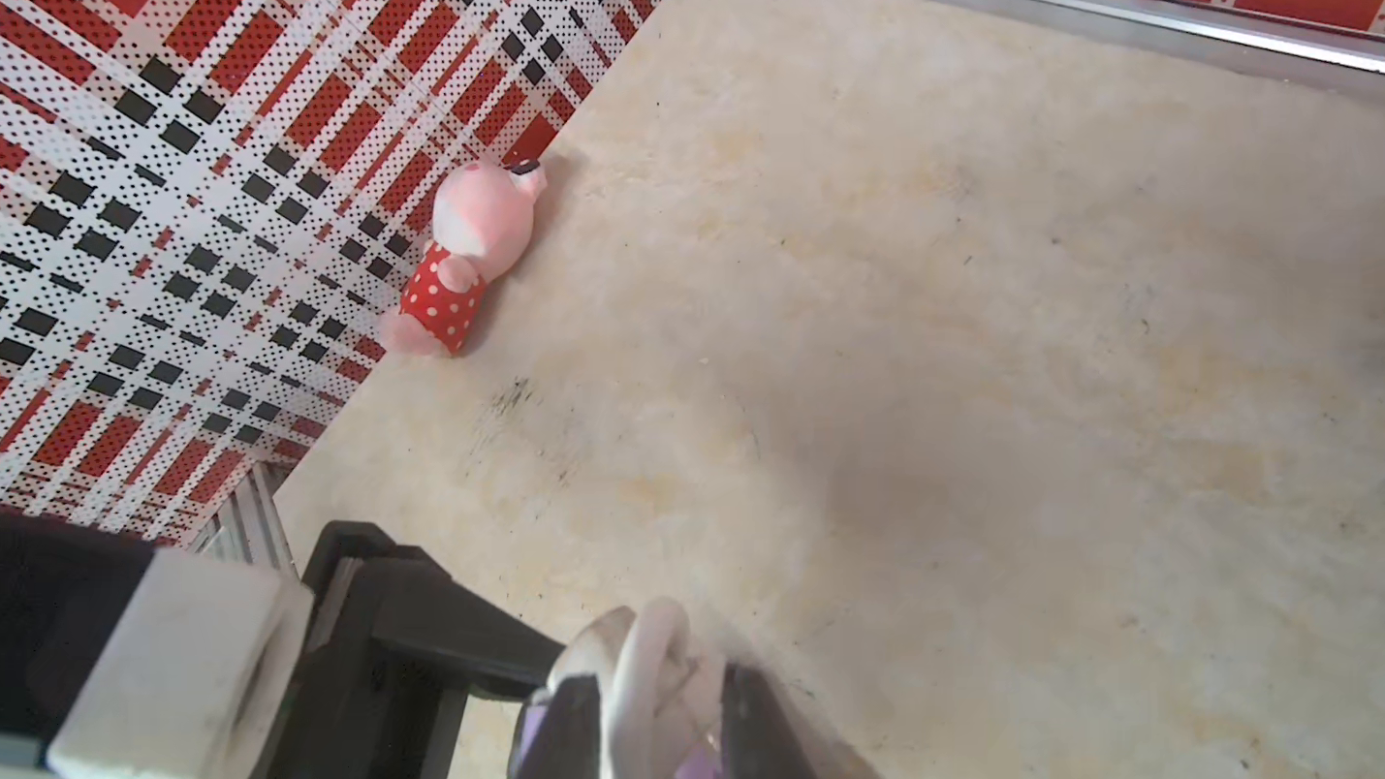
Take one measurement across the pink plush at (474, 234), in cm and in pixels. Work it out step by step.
True span ≈ 17.2 cm
Endpoints: (423, 354), (503, 169)
Apparent span = √((503 - 423)² + (354 - 169)²) = 202 px
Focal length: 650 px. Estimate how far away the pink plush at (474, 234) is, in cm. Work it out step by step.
Depth = focal length × true span / apparent span = 650 × 17.2 / 202 = 55.3 cm
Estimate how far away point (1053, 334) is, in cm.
37.2
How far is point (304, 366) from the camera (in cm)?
71.1
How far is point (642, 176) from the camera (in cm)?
59.6
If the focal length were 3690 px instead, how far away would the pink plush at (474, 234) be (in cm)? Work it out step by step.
Depth = focal length × true span / apparent span = 3690 × 17.2 / 202 = 314.2 cm
